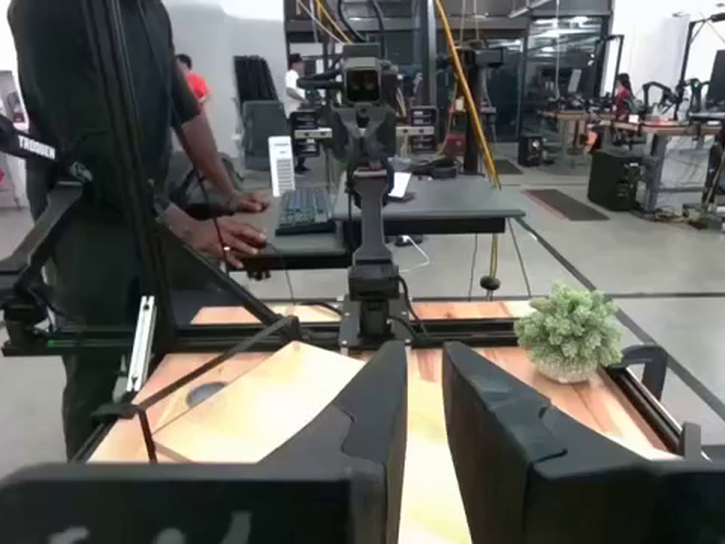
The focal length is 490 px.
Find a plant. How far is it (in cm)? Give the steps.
Pixel: (570, 334)
Edges: (533, 358), (613, 304)
Apparent span = sqrt((613 - 533)^2 + (358 - 304)^2) = 97 px
Real span ≈ 13.8 cm
Depth = focal length * real span / apparent span = 490 * 13.8 / 97 = 69.7 cm
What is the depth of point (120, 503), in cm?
3.6
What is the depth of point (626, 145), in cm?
468.5
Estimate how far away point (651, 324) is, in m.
2.63
